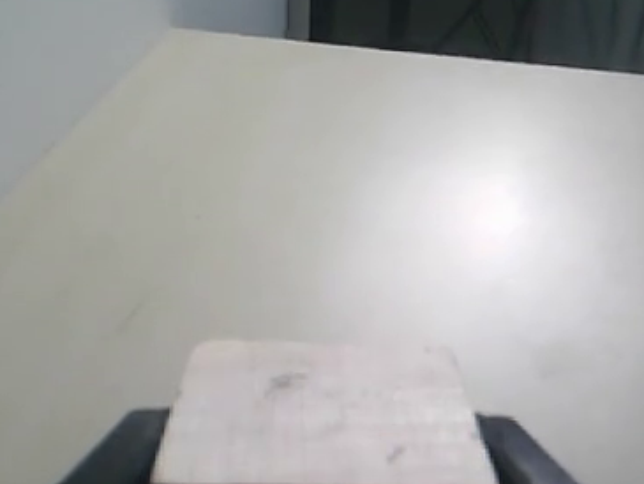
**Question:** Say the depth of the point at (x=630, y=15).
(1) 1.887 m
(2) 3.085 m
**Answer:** (1)

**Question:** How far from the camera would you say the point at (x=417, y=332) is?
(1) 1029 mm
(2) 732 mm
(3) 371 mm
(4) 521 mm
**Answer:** (4)

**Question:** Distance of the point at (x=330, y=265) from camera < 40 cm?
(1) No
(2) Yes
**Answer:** (1)

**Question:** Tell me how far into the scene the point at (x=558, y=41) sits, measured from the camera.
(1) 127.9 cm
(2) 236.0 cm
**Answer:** (2)

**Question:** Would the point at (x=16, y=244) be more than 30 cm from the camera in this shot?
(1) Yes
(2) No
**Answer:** (1)

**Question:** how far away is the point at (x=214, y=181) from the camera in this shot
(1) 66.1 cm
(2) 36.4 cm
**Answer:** (1)

